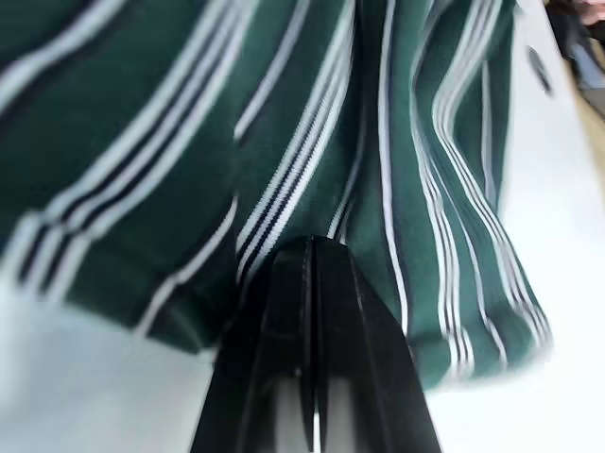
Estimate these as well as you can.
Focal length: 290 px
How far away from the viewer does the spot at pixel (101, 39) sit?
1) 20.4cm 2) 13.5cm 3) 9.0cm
3
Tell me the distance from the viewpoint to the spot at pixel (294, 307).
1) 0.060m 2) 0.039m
1
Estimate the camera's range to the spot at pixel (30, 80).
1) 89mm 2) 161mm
1
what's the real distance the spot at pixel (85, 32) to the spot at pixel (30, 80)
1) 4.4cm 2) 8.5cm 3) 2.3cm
3
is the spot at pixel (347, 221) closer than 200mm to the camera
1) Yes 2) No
1
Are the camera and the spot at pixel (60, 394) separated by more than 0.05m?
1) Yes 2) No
1
